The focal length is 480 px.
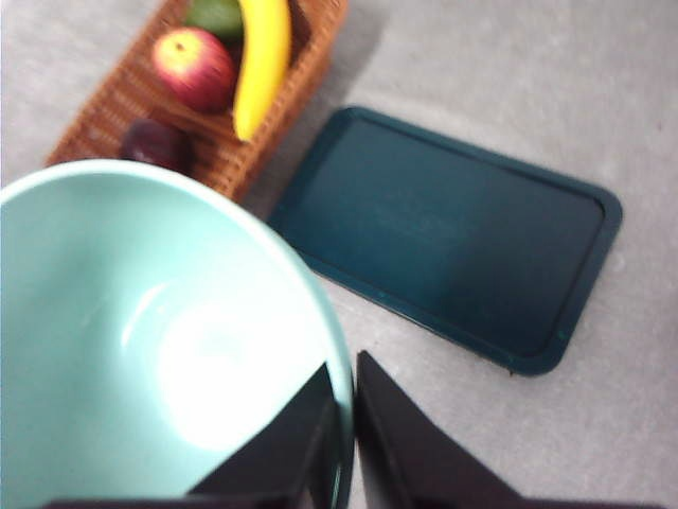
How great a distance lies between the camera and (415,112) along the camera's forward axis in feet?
1.476

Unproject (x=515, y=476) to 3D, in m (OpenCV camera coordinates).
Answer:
(0.115, 0.153, 0.329)

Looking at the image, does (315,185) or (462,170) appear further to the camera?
(315,185)

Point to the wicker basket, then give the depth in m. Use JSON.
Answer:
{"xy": [107, 106], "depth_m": 0.468}

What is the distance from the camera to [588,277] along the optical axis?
0.359 m

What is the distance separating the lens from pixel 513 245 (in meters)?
0.382

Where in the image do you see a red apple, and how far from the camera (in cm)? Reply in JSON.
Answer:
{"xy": [193, 69], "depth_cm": 43.5}

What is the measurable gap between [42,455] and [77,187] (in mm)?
79

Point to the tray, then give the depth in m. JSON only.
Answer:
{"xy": [456, 234], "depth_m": 0.396}

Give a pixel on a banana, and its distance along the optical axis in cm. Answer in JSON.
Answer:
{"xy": [263, 58], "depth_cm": 42.8}

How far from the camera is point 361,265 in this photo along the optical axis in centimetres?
40.5

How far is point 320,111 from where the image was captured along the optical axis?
0.475 metres

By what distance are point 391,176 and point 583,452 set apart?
0.849 ft

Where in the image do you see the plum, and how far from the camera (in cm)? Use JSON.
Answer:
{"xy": [157, 143], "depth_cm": 42.2}

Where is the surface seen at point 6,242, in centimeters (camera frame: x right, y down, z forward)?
(-9.0, -0.3, 12.7)

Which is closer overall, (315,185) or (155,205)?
(155,205)

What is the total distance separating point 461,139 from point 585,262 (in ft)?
0.489

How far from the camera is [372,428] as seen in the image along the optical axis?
9.1 centimetres

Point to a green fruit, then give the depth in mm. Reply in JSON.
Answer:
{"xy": [217, 16], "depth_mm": 453}

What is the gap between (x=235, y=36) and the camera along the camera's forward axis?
0.461 metres

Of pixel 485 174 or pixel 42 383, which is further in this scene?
pixel 485 174

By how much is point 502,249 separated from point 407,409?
315mm

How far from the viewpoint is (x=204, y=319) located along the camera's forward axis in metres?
0.159
